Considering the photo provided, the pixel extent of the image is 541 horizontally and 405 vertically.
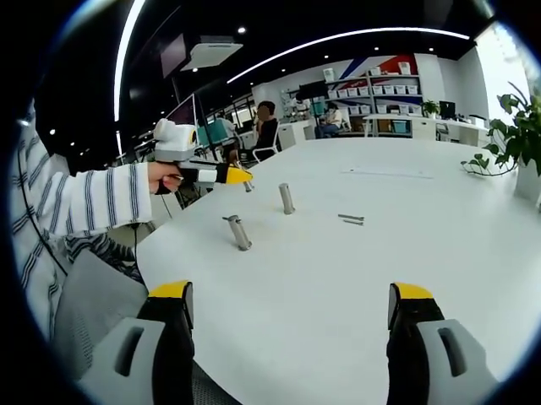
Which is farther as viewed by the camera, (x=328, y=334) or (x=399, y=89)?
(x=399, y=89)

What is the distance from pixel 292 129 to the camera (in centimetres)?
340.4

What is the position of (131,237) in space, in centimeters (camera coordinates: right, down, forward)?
(-260.1, 54.9, 224.1)

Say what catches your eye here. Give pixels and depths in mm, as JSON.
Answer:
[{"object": "desk", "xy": [313, 169], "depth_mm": 608}]

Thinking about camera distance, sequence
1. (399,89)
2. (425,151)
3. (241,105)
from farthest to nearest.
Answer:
(241,105) → (399,89) → (425,151)

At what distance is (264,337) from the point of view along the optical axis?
6.31 inches

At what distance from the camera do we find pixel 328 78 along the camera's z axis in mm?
4421

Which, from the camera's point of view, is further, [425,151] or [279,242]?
[425,151]

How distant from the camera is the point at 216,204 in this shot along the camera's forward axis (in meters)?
0.532

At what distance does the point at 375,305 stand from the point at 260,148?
2.294 metres

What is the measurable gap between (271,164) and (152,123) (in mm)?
5777

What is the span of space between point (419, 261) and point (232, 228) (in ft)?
0.973

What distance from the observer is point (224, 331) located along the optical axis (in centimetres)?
17.2

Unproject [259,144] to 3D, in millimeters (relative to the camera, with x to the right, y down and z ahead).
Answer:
(-302, -816, 2273)

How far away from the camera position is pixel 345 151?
73.3 centimetres

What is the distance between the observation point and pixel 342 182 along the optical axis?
458 millimetres

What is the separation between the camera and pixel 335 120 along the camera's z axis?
4.018 m

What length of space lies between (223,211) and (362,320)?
425 millimetres
